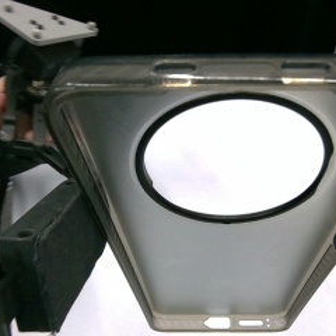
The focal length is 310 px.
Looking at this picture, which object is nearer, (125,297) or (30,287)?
(30,287)

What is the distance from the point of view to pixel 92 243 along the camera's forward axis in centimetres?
8.9

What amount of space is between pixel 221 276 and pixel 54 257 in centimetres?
5.8

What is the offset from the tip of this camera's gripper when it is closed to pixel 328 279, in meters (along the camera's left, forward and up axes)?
(-0.139, 0.178, -0.106)

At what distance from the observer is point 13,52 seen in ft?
0.846

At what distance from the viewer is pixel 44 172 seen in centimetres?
44.5

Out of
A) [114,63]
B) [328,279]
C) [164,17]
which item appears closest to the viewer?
[114,63]

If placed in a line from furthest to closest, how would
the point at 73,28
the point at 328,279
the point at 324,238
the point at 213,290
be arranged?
the point at 328,279, the point at 73,28, the point at 213,290, the point at 324,238

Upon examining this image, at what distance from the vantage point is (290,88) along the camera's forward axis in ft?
0.166

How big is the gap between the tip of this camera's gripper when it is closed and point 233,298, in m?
0.050

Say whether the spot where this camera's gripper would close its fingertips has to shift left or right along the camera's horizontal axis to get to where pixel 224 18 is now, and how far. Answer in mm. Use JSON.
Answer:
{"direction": "right", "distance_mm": 202}

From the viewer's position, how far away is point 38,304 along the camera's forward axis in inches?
2.73

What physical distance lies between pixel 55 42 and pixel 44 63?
0.065 feet

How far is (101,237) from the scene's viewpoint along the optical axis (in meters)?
0.094

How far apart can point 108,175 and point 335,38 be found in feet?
5.645

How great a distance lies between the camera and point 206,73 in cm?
5.2

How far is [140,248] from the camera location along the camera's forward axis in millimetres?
94

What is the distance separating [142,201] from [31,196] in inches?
14.59

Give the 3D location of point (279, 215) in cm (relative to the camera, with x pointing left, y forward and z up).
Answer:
(-2.9, 7.7, -1.2)

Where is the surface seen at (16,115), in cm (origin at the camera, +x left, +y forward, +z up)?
(12.2, 26.2, 4.3)

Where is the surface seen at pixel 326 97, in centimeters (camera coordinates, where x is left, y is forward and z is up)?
(-2.8, 5.1, 1.3)

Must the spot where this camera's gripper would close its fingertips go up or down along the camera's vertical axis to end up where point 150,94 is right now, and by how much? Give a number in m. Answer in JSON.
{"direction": "up", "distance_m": 0.019}

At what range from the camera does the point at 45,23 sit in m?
0.257

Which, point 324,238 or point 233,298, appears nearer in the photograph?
point 324,238
